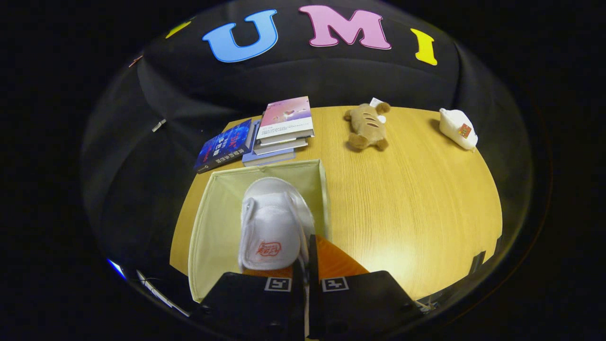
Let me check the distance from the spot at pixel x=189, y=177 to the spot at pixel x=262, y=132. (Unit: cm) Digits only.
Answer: 76
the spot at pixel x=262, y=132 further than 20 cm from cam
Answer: yes
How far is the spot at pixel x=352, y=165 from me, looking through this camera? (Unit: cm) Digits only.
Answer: 40
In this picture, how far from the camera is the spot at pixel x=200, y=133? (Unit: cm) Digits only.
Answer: 77
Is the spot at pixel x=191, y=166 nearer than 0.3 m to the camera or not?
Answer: no
